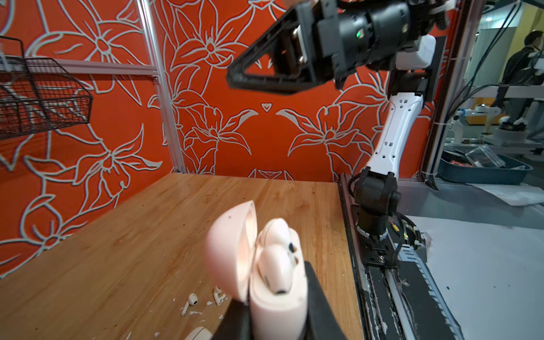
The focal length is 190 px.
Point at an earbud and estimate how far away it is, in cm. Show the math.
Location: (276, 263)
Edges: (257, 265), (293, 272)
Size in the image = √((293 − 257)² + (272 − 265)²) = 37 px
Actual size ≈ 1.3 cm
Depth = focal length × actual size / size in the image = 190 × 1.3 / 37 = 6.7 cm
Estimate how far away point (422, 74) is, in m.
0.396
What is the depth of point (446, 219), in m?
0.501
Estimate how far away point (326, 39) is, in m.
0.181
